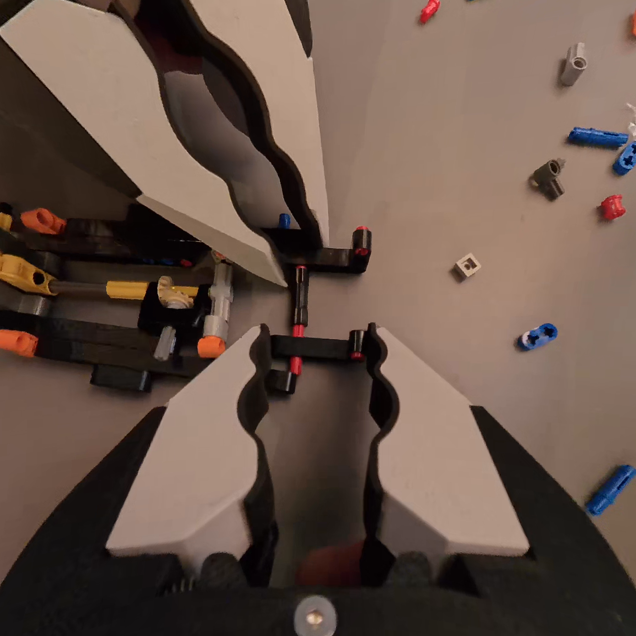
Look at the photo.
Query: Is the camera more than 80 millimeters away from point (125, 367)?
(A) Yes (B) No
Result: A
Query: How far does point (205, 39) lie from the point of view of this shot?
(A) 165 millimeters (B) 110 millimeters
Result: B
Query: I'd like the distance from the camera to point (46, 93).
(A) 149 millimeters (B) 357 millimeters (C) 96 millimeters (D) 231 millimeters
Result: C
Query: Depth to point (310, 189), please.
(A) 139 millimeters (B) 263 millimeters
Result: A
